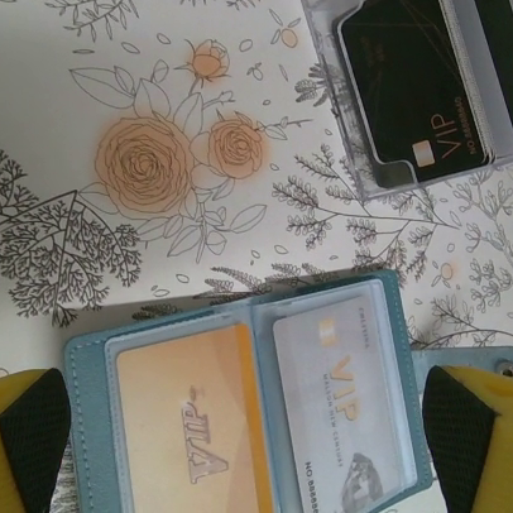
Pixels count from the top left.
(1) If the image were flipped left-to-right, on which side of the tan-yellow card near (187, 389) would the dark VIP card near (396, 39) be, left or right?
Solution: left
(2) Suppose a haze effect is added that grows stronger toward the top of the picture; which of the tan-yellow card near (187, 389) or the dark VIP card near (396, 39) looks hazier?
Solution: the dark VIP card
(3) To swap the places of the dark VIP card near (396, 39) and the tan-yellow card near (187, 389), which way in the image must the dark VIP card near (396, 39) move, right or left?
Solution: left
(4) Compared with the dark VIP card near (396, 39), does the tan-yellow card near (187, 389) have more room between it and the photo's top edge?
Solution: yes
